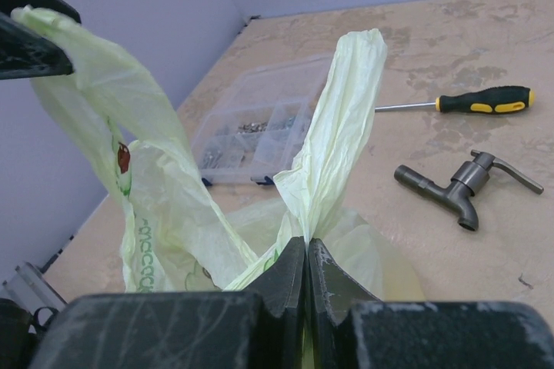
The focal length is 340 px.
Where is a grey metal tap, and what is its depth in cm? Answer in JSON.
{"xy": [470, 178], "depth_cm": 33.1}
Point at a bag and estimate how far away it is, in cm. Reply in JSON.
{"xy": [194, 249], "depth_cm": 20.0}
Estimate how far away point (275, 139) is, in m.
0.505
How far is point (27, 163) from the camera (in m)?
0.581
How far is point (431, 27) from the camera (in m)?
0.530
